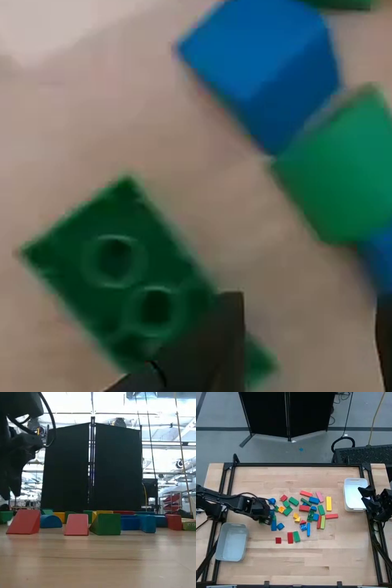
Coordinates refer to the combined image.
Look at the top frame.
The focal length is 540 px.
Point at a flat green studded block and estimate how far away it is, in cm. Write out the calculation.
Location: (126, 279)
Edge pixels: (75, 312), (173, 238)
Apparent size = √((173 - 75)² + (312 - 238)²) = 123 px
Real size ≈ 2.9 cm
Depth = focal length × real size / apparent size = 540 × 2.9 / 123 = 12.7 cm
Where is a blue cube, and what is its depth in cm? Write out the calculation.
Location: (259, 55)
Edge pixels: (219, 5), (317, 109)
Apparent size = √((317 - 219)² + (109 - 5)²) = 143 px
Real size ≈ 3.8 cm
Depth = focal length × real size / apparent size = 540 × 3.8 / 143 = 14.3 cm
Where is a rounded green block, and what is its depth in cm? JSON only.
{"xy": [351, 168], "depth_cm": 14.2}
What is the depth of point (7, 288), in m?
0.14
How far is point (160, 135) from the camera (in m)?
0.15
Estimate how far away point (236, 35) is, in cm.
13.7
